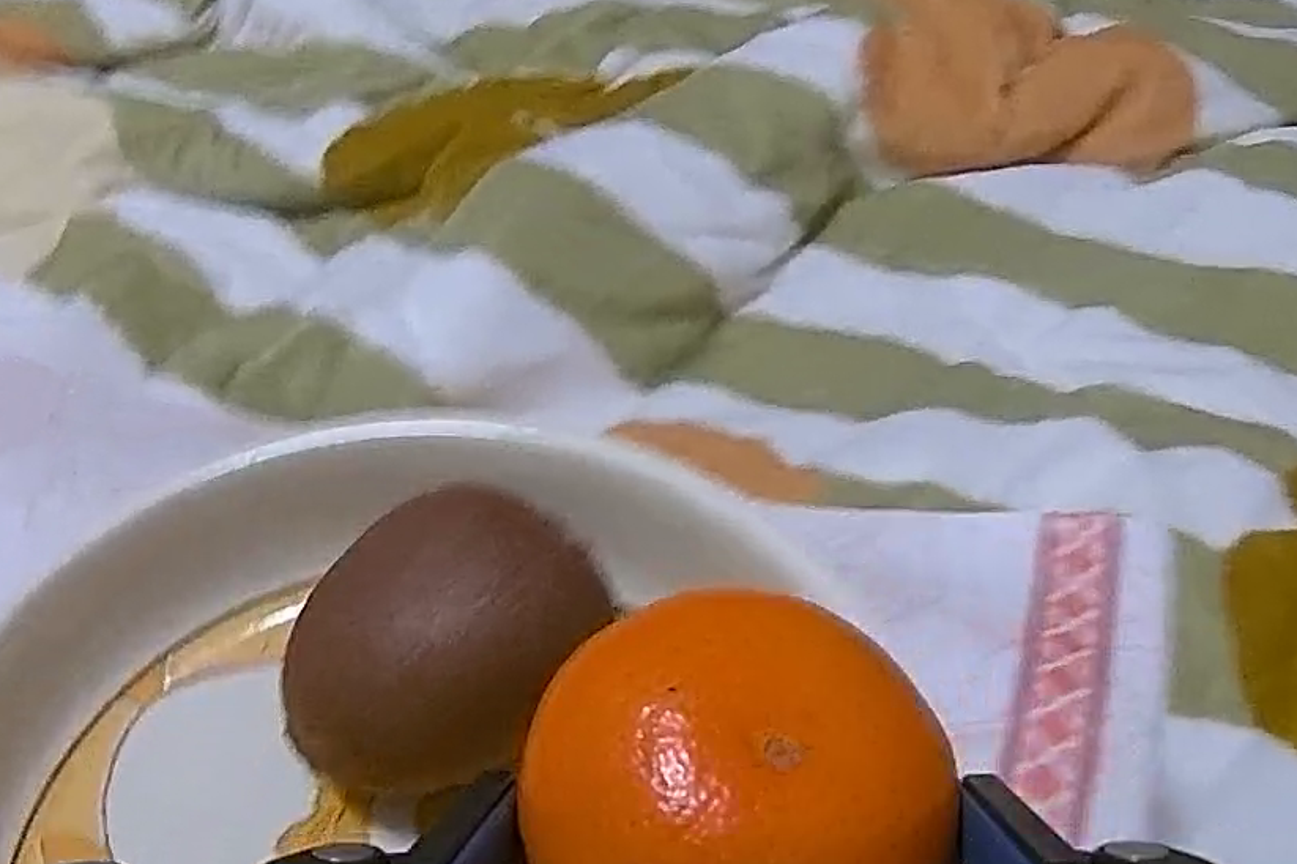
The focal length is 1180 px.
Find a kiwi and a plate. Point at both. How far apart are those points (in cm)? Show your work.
Kiwi: at (429, 647), depth ≈ 19.3 cm
Plate: at (114, 718), depth ≈ 21.8 cm
Gap in the image plane ≈ 7.9 cm
Depth gap = 21.8 - 19.3 = 2.5 cm
Total distance = √(gap in the image plane² + depth gap²) = √(7.9² + 2.5²) = 8.3 cm
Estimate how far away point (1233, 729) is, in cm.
35.3
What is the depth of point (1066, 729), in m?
0.22
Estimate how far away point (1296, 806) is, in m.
0.33
